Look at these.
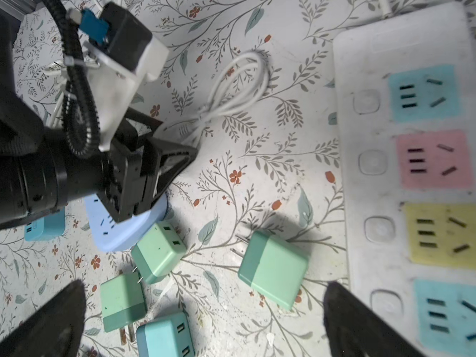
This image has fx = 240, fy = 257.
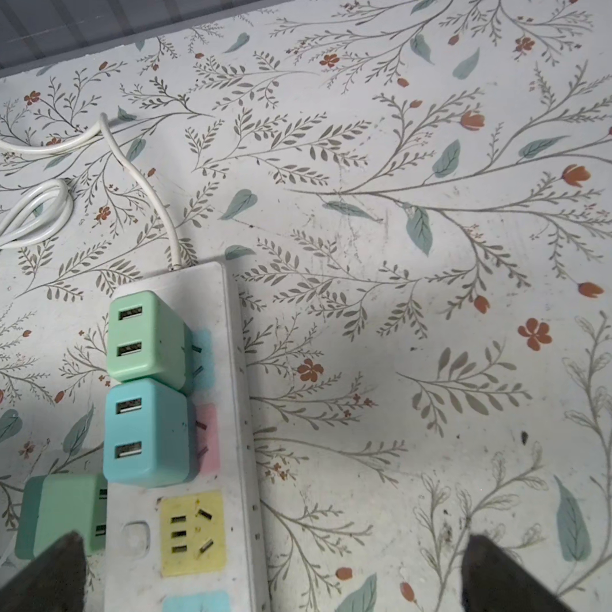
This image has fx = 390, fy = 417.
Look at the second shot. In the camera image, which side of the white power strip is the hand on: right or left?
right

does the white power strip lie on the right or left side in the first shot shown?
right

